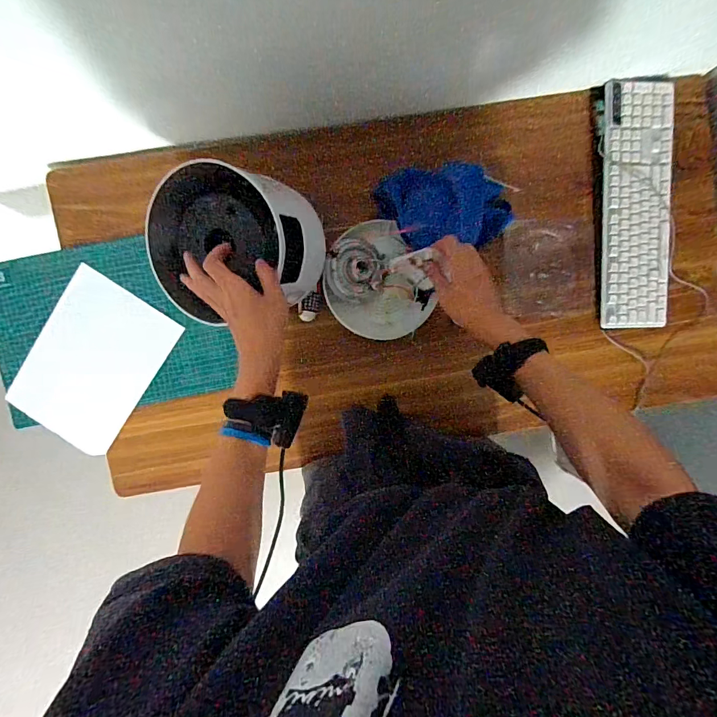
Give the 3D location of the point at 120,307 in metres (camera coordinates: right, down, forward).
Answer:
(-0.441, -0.095, 0.727)

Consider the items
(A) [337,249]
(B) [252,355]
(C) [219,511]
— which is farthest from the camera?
(A) [337,249]

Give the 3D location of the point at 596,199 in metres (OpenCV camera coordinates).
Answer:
(0.445, -0.297, 0.731)

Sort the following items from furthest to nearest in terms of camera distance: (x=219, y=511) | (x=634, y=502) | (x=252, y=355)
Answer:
(x=252, y=355) → (x=219, y=511) → (x=634, y=502)

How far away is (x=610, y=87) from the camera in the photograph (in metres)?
0.705

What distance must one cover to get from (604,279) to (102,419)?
0.977 m

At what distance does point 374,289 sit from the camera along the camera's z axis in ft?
2.247

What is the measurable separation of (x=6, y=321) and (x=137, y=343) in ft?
0.702

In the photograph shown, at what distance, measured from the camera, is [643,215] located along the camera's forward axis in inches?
28.14

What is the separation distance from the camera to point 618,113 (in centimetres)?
70.9

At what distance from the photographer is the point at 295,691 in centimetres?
21.4

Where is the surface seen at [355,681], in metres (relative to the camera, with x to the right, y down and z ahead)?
(-0.002, 0.170, 0.206)

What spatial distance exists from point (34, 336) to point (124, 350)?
161 mm

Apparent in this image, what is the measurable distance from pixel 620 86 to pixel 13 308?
45.52 inches

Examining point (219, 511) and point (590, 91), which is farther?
point (590, 91)

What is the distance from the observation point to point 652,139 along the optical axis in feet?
2.336

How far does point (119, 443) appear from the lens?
0.719 meters

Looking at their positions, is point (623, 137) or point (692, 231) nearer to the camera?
point (623, 137)

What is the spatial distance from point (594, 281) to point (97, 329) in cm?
92.7

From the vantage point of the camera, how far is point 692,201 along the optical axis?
837mm

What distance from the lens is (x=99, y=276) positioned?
2.303 ft

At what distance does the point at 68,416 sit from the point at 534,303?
2.953 feet

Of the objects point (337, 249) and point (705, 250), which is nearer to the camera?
point (337, 249)
